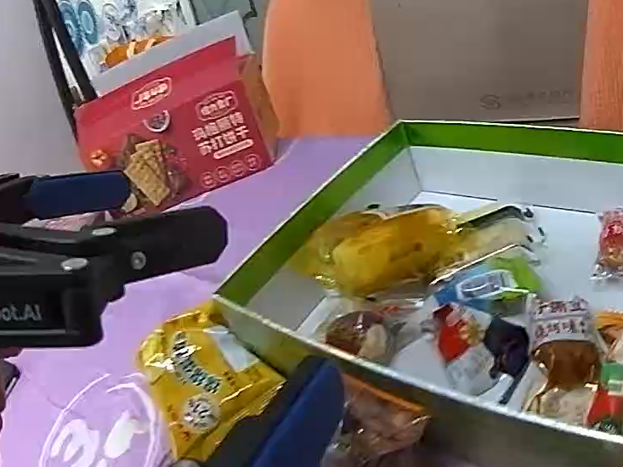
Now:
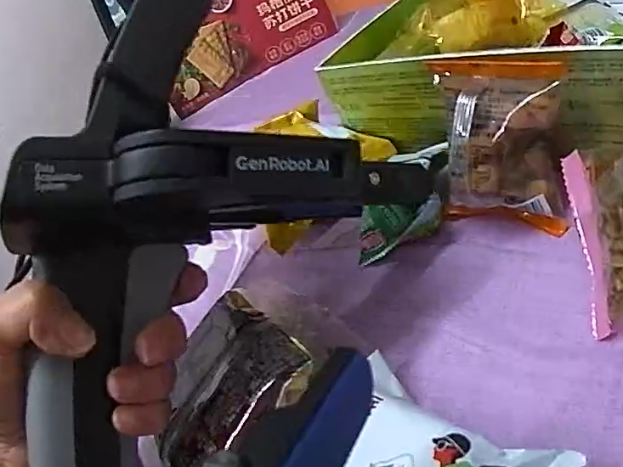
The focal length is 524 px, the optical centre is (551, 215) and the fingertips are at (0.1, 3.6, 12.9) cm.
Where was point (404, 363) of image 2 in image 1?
out of view
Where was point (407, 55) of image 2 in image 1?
[306, 281]
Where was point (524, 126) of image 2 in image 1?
[389, 450]
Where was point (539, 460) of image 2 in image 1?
out of view
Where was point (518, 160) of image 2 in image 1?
[387, 466]
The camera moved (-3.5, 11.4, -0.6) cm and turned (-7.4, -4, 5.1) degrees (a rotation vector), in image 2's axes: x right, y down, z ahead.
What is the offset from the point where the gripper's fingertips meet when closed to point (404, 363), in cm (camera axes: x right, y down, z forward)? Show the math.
Same point in image 1: out of view, so can't triangulate
Depth by eye ≈ 20.0 cm
Right of the camera ≈ -6.0 cm
Down from the camera ≈ 6.0 cm
From the fingertips = (right, down, depth) − fingertips = (-6.0, 6.0, 20.0) − (0.1, 3.6, 12.9) = (-6.1, 2.4, 7.1) cm
Between the fingers? no
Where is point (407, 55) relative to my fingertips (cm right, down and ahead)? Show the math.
Same point in image 1: (306, 281)
Lens distortion: too large to triangulate
Depth by eye ≈ 30.6 cm
Right of the camera ≈ -8.9 cm
Down from the camera ≈ -9.9 cm
From the fingertips = (right, down, depth) − fingertips = (-8.9, -9.9, 30.6) − (0.1, 3.6, 12.9) = (-9.0, -13.5, 17.7) cm
Between the fingers? no
